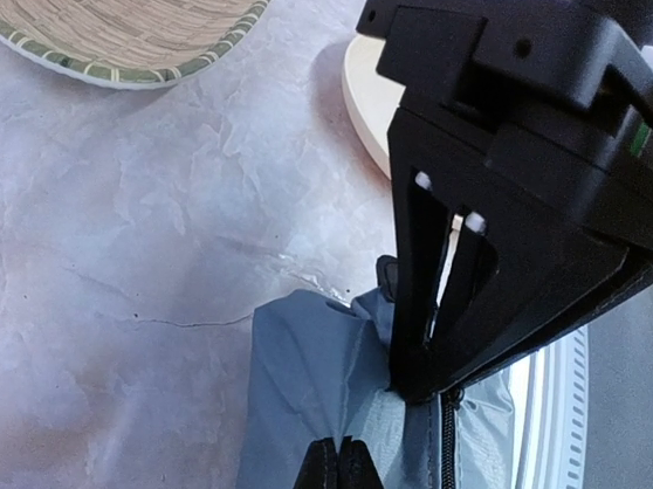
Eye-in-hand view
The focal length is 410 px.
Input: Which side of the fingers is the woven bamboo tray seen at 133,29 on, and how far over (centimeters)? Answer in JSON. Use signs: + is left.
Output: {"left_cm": 12.1}
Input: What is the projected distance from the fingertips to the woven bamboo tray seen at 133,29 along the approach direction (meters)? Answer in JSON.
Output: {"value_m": 0.185}
